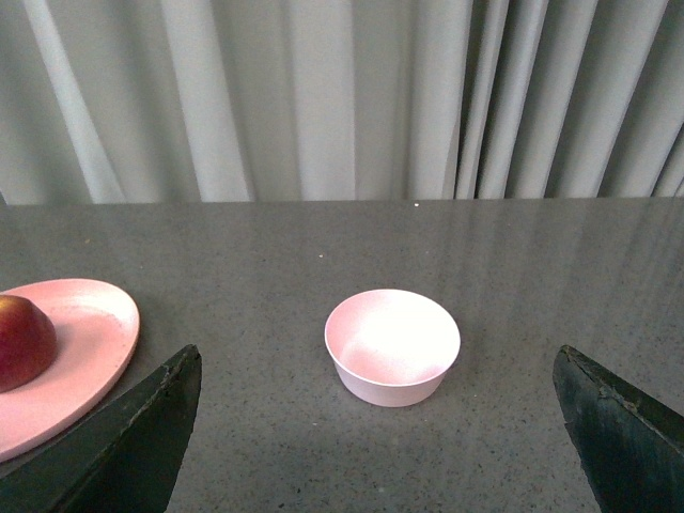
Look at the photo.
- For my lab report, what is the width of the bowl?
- approx. 4.7 in
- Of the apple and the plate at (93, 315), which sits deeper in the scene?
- the plate
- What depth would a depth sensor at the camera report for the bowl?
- approx. 17.4 in
